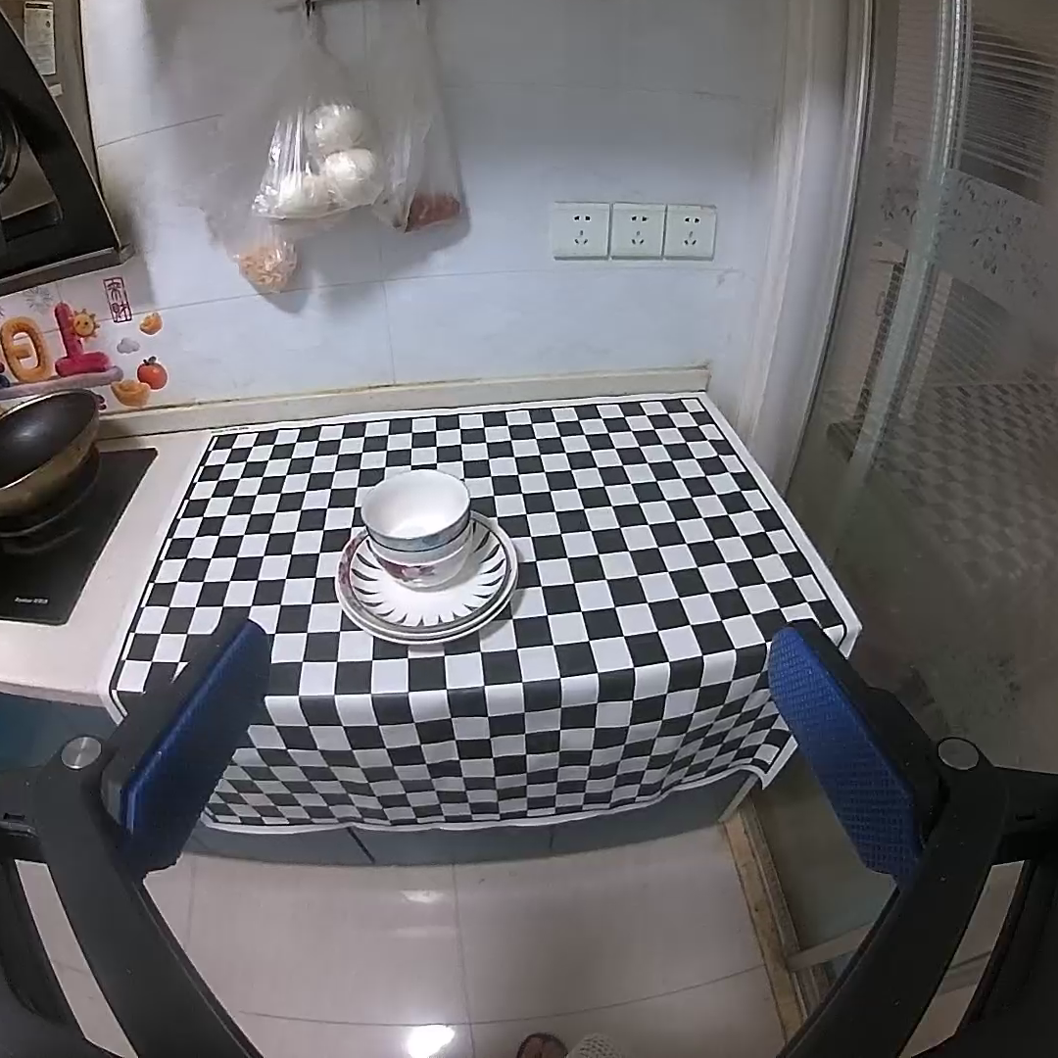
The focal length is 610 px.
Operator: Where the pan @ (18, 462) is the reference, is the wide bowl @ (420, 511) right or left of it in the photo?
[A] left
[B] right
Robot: [B] right
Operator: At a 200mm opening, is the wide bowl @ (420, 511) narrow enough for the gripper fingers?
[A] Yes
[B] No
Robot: [A] Yes
